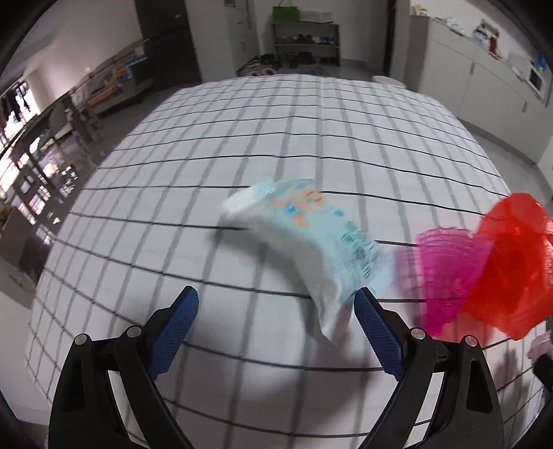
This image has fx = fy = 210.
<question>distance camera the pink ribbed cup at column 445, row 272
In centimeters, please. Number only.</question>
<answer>11.2</answer>
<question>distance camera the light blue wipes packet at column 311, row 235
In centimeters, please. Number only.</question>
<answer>11.8</answer>
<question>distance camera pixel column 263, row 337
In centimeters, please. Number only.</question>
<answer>12.1</answer>
